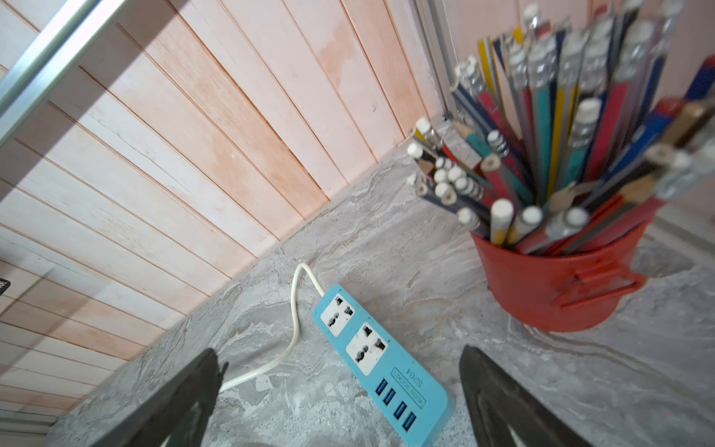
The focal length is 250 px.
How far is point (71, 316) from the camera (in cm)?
51.9
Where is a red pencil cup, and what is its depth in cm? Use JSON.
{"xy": [559, 294], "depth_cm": 15.8}
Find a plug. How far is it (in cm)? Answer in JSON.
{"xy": [366, 348], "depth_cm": 25.2}
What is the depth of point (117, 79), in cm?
34.3
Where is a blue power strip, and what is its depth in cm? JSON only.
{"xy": [410, 398], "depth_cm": 21.0}
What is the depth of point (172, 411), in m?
0.07
